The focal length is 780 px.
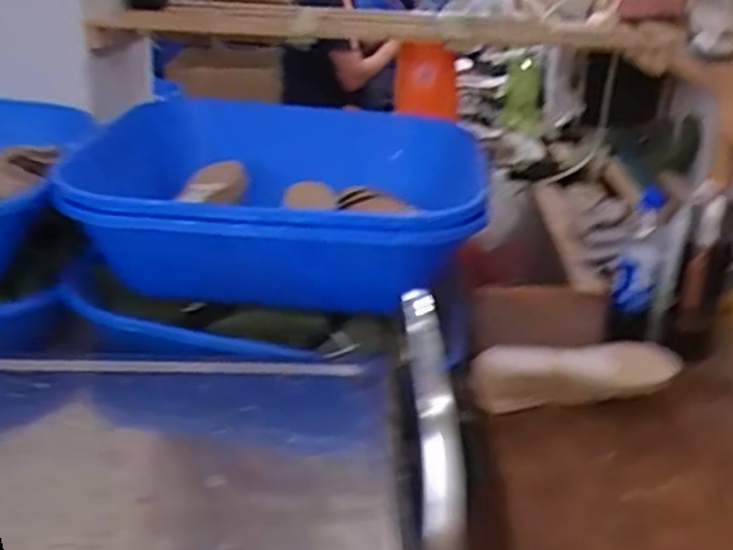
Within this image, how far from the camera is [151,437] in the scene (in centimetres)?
88.5

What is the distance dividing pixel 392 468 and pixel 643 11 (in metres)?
1.378

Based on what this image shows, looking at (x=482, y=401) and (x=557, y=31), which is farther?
(x=557, y=31)

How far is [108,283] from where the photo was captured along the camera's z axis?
1.214 meters

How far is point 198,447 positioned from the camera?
2.887ft

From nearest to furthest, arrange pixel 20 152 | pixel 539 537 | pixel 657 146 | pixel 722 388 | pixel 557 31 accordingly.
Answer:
pixel 539 537 → pixel 722 388 → pixel 20 152 → pixel 557 31 → pixel 657 146

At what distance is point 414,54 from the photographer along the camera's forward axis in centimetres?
177.5

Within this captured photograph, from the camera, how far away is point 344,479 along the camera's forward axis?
87.1 centimetres

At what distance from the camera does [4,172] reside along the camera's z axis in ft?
4.120

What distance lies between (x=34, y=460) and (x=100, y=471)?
0.238ft

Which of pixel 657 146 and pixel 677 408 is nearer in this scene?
pixel 677 408

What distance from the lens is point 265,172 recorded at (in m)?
1.454

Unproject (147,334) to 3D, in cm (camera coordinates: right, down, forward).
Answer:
(-30.0, 8.2, 107.0)

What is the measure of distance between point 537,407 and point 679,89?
131.1 centimetres

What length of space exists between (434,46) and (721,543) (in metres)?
1.201

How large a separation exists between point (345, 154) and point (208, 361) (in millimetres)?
583

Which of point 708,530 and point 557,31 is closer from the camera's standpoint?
point 708,530

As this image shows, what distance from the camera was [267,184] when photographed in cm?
145.3

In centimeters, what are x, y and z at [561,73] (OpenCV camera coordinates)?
(50.0, -51.7, 200.4)

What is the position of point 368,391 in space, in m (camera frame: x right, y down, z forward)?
(0.003, 0.145, 0.979)

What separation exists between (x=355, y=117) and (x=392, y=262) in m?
0.527

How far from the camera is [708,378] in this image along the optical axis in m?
1.062

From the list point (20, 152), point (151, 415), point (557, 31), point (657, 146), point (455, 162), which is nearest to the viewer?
point (151, 415)
